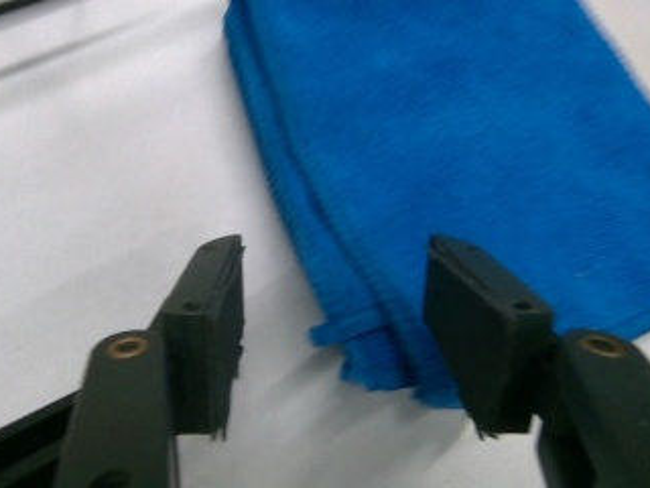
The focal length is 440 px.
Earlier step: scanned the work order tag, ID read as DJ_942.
How do pixel (458, 373) and pixel (405, 90) compare, which is closer to the camera?
Pixel (458, 373)
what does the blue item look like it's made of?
soft woven fabric
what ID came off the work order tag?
DJ_942
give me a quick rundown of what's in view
A folded blue cloth lies on a white surface, taking up much of the upper right. Two black gripper fingers reach in from the lower left and lower right, with the cloth's near corner between them. The image is a bit blurry.
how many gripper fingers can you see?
two
